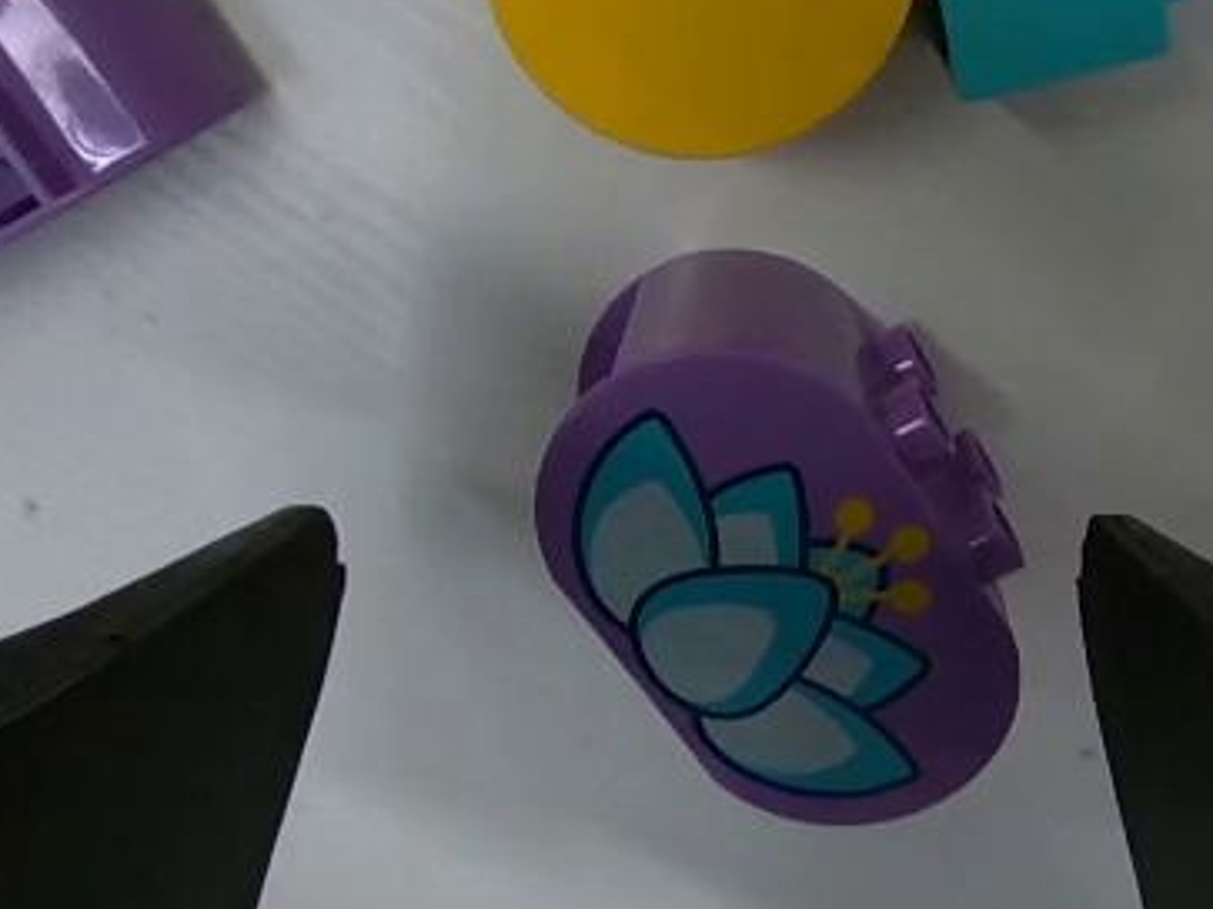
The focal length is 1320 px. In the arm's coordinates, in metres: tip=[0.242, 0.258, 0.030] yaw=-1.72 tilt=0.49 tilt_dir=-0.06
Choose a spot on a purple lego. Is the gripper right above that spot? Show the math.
Purple lego: pixel (1, 45)
Where the gripper would land: (703, 539)
Gap right in the picture ~ -0.069 m
Gap up in the picture ~ 0.055 m
Picture right, in the arm's axes = (cos(yaw), sin(yaw)) = (cos(-1.72), sin(-1.72)) = (-0.149, -0.989)
Picture up, in the arm's axes = (-sin(yaw), cos(yaw)) = (0.989, -0.149)
Move = gap right * picture right + gap up * picture up = -0.069 * (-0.149, -0.989) + 0.055 * (0.989, -0.149) = (0.065, 0.060) m
Goal = tip + move = (0.242, 0.258) + (0.065, 0.060) = (0.307, 0.318) m
Distance to move = sqrt(0.065**2 + 0.060**2) = 0.088 m
Lined up (within 0.02 m)? 0.088 >= 0.02, so no
